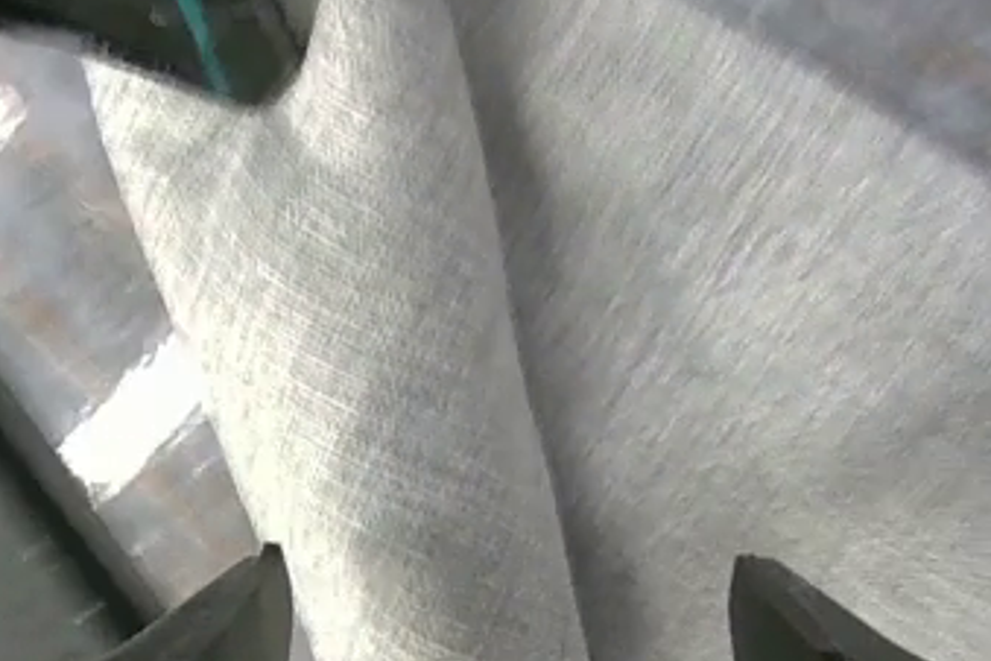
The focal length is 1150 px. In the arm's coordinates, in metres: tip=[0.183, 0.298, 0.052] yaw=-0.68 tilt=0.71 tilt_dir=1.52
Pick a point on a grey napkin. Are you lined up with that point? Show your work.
Grey napkin: at (577, 305)
Spot straight below the gripper: (631, 477)
Gap right in the image ≈ -0.010 m
Gap up in the image ≈ 0.027 m
Image right, in the arm's axes = (cos(yaw), sin(yaw)) = (cos(-0.68), sin(-0.68)) = (0.778, -0.629)
Image up, in the arm's axes = (-sin(yaw), cos(yaw)) = (0.629, 0.778)
Move = gap right * image right + gap up * image up = -0.010 * (0.778, -0.629) + 0.027 * (0.629, 0.778) = (0.009, 0.027) m
Target = tip + move = (0.183, 0.298) + (0.009, 0.027) = (0.192, 0.325) m
Distance to move = sqrt(0.009^2 + 0.027^2) = 0.028 m
Lined up (within 0.02 m)? 0.028 >= 0.02, so no
